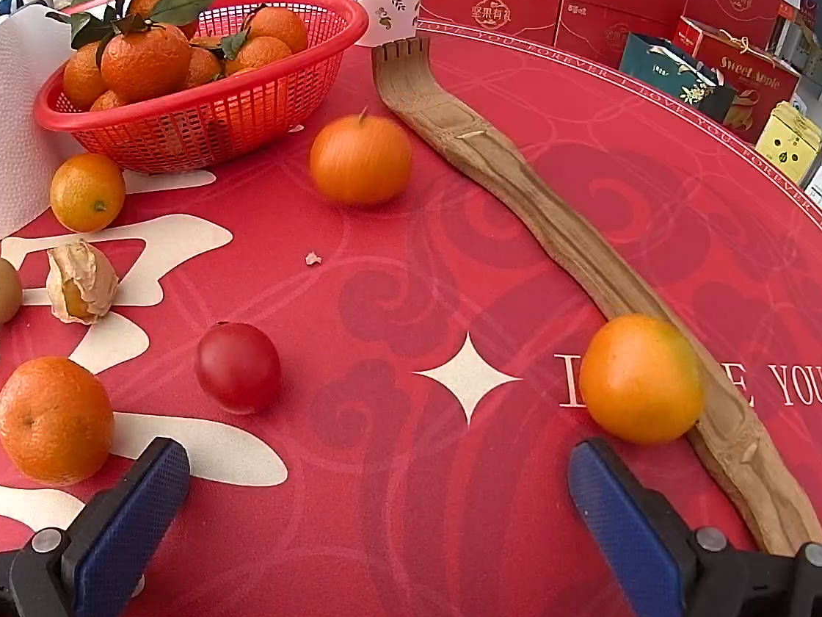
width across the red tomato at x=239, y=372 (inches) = 1.0
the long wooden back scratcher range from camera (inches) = 4.1
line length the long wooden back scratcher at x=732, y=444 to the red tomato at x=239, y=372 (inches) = 5.8
